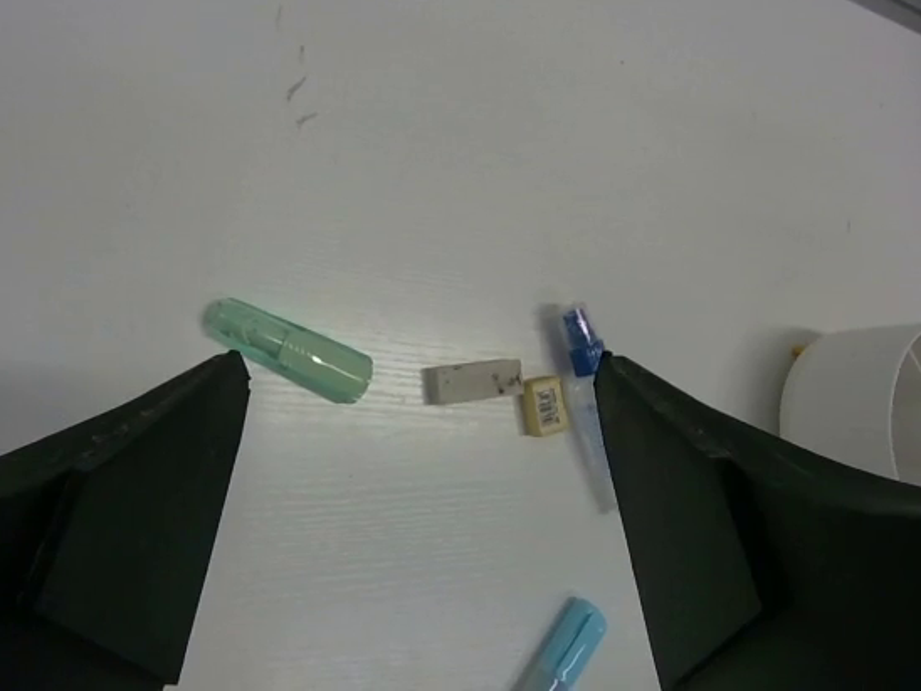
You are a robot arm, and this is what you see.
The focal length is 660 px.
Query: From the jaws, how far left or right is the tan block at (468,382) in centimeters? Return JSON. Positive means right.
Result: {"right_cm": 1.9}
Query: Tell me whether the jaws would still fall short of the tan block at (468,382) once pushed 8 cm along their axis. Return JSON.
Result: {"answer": true}
